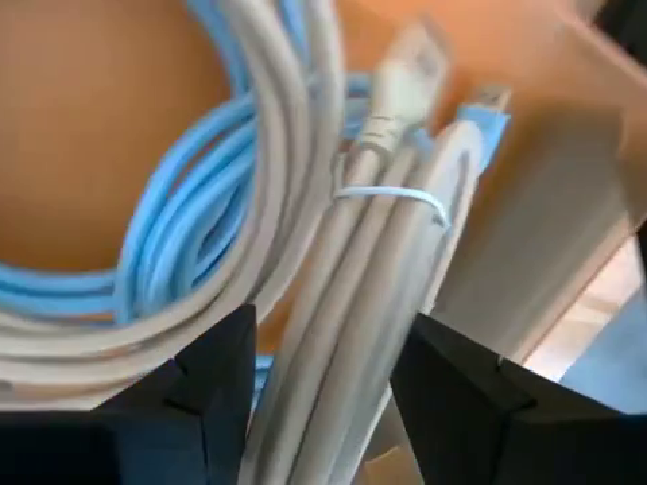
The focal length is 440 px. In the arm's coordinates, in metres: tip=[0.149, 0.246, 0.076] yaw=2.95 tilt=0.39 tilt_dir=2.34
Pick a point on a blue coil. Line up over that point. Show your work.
Blue coil: pixel (179, 256)
Spot straight below the gripper: (316, 319)
Gap right in the picture: about -0.027 m
Gap up in the picture: about -0.005 m (measured parallel to the ground, though from here the point appears above the landing spot)
Picture right, in the arm's axes = (cos(yaw), sin(yaw)) = (cos(2.95), sin(2.95)) = (-0.982, 0.190)
Picture up, in the arm's axes = (-sin(yaw), cos(yaw)) = (-0.190, -0.982)
Move = gap right * picture right + gap up * picture up = -0.027 * (-0.982, 0.190) + (-0.005) * (-0.190, -0.982) = (0.027, 0.000) m
Goal = tip + move = (0.149, 0.246) + (0.027, 0.000) = (0.176, 0.246) m
Distance to move = sqrt(0.027^2 + 0.000^2) = 0.027 m
Lined up before moving (within 0.02 m)? 0.027 >= 0.02, so no
